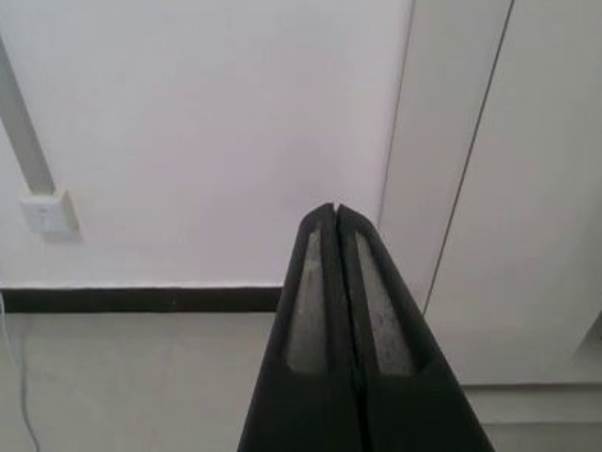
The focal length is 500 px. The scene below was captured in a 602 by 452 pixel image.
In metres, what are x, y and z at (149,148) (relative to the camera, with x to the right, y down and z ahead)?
(-0.201, -0.103, 0.652)

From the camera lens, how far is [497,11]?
34.0 cm

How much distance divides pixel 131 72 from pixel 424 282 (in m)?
0.419

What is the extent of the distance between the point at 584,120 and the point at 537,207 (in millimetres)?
88

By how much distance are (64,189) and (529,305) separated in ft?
2.023

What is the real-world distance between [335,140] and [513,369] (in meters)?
0.379

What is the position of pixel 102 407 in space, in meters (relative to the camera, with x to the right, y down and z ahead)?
(-0.300, 0.272, 0.724)

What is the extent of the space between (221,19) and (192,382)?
0.522m

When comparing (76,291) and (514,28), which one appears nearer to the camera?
(514,28)

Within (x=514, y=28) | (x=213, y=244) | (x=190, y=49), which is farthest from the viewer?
(x=213, y=244)

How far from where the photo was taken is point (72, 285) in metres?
0.800

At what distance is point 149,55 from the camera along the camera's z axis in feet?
1.902

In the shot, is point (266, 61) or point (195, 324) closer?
point (266, 61)

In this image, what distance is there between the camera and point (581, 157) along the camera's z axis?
41.9 cm

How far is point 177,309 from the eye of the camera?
32.64 inches

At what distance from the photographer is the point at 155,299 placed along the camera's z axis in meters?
0.813

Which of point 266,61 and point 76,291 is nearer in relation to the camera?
point 266,61

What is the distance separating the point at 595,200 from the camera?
0.452m

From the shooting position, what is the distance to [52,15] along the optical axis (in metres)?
0.546

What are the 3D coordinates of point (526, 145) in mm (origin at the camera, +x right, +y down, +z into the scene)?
(184, -66, 406)

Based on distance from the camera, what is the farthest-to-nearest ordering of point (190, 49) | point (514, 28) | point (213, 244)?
point (213, 244)
point (190, 49)
point (514, 28)

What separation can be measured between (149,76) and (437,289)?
414mm

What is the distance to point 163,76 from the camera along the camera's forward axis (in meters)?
0.595
